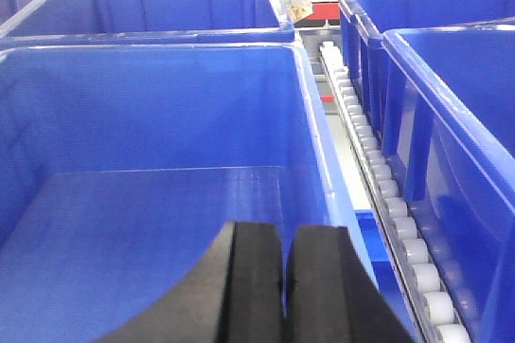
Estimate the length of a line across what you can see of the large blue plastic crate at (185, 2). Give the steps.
Real size ≈ 35.0 cm
Opposite edges: (26, 8), (277, 0)
Size in the image = √((277 - 26)² + (8 - 0)²) = 251 px
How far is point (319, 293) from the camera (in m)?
0.090
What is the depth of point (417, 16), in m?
0.883
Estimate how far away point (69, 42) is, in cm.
52.7
